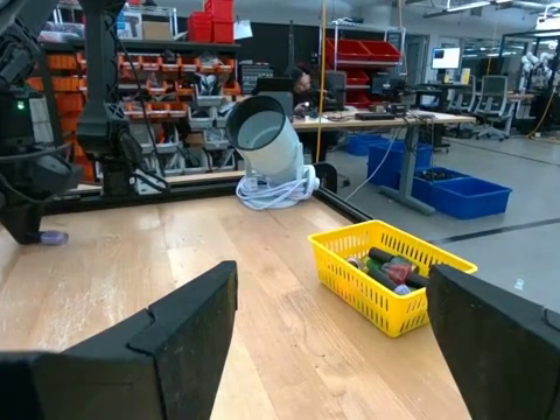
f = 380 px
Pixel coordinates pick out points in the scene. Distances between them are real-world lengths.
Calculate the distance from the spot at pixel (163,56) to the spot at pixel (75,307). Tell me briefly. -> ~2.01 meters
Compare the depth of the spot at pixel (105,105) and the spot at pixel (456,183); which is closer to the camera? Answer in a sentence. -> The spot at pixel (105,105) is closer.
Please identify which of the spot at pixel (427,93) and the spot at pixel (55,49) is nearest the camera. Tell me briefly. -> The spot at pixel (55,49).
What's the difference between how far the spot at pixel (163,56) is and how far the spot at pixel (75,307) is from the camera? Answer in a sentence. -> I'd say 1.72 meters.
